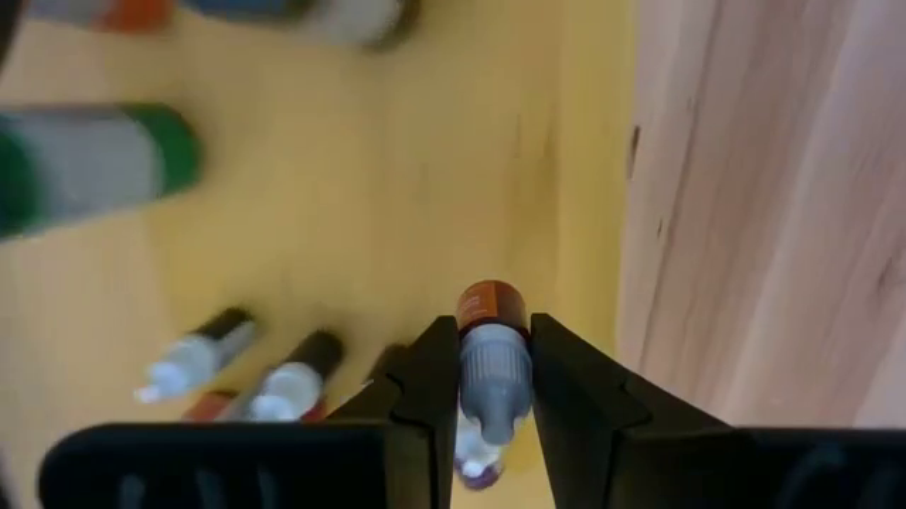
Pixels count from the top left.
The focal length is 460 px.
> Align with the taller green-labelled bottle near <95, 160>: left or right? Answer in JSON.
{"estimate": "left"}
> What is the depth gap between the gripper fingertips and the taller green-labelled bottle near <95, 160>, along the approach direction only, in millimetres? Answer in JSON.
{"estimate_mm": 30}
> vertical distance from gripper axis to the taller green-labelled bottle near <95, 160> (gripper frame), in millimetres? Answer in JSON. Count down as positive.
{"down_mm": -38}
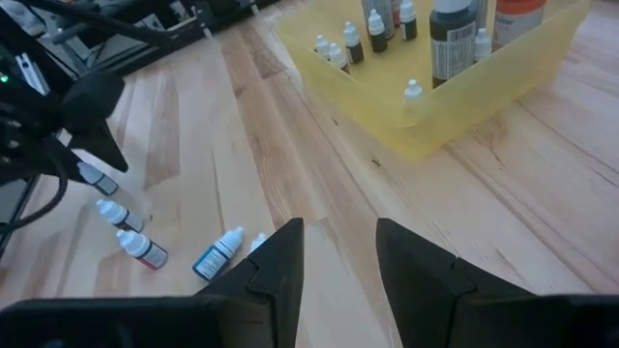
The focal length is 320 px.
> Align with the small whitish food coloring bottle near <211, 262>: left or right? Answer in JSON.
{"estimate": "left"}
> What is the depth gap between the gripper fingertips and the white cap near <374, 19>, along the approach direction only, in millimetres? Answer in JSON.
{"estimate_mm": 308}
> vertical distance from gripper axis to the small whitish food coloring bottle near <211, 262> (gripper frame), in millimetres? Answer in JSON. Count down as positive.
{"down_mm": 91}
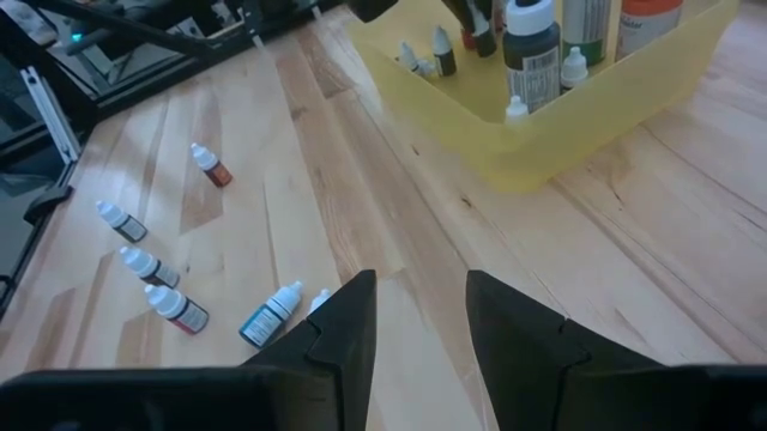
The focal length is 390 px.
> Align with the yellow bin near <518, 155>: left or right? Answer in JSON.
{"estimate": "right"}
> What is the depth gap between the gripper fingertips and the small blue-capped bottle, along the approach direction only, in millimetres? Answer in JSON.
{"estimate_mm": 104}
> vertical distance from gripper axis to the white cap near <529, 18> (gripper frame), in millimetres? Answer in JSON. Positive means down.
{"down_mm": -87}
